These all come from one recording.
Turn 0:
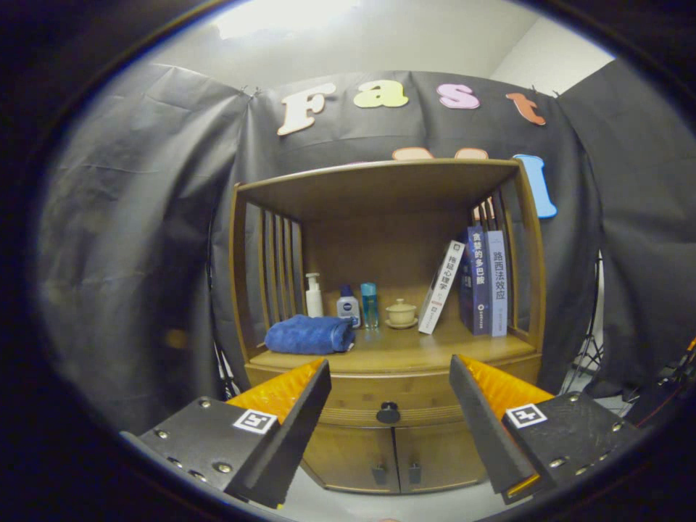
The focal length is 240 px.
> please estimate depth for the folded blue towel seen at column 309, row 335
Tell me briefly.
Approximately 436 mm.
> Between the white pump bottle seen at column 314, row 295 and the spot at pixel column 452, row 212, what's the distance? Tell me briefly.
Around 501 mm.
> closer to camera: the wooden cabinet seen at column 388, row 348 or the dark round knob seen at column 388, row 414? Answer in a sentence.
It looks like the dark round knob is nearer.
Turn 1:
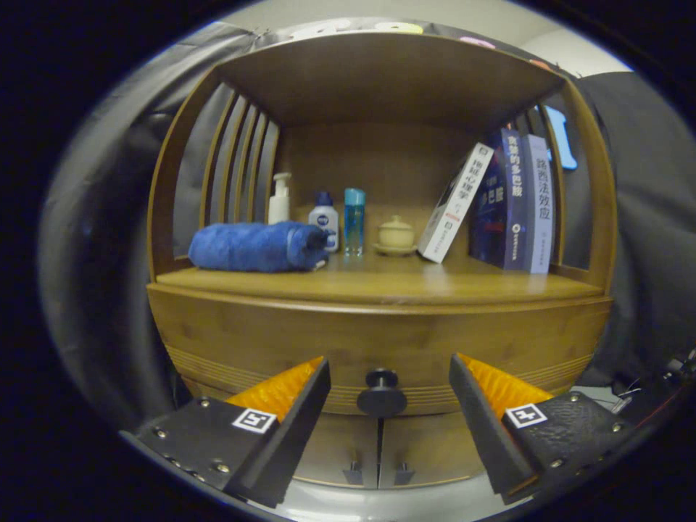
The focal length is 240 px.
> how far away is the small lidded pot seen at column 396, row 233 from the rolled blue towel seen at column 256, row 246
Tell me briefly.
approx 253 mm
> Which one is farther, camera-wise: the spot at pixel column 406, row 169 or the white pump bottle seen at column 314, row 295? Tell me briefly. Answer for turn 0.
the white pump bottle seen at column 314, row 295
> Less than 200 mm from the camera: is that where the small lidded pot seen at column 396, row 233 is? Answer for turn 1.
No.
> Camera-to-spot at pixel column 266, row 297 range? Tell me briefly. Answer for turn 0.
Close to 505 mm.
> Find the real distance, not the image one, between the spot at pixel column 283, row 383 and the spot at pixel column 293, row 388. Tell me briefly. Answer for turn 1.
About 7 mm.
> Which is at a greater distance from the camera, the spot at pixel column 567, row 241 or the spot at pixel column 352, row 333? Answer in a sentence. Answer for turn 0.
The spot at pixel column 567, row 241 is further away.
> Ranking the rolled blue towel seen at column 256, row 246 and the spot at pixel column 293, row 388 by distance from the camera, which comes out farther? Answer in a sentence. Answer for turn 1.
The rolled blue towel seen at column 256, row 246 sits farther back.
